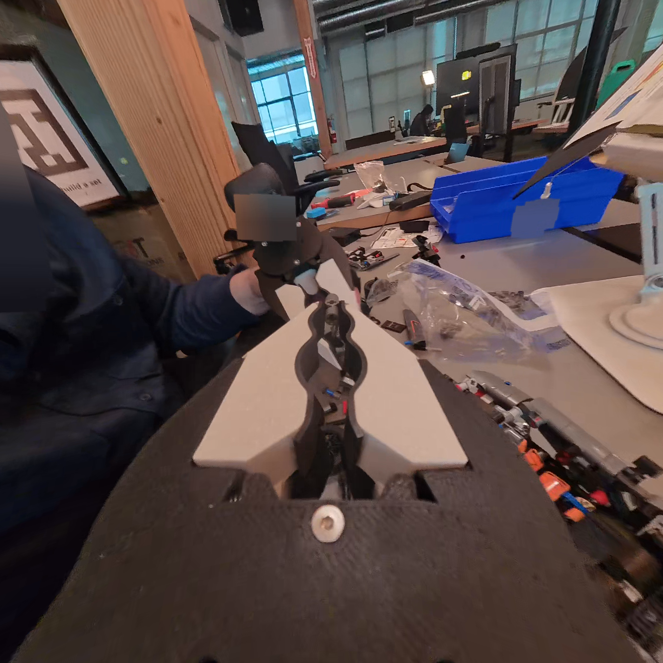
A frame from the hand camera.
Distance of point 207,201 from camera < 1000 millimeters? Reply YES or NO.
YES
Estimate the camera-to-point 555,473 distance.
188 millimeters
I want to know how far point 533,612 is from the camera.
40 millimeters
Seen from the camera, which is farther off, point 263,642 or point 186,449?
point 186,449
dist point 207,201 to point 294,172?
1808 millimeters
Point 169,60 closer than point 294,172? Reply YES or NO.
YES
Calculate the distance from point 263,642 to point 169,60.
830 millimeters
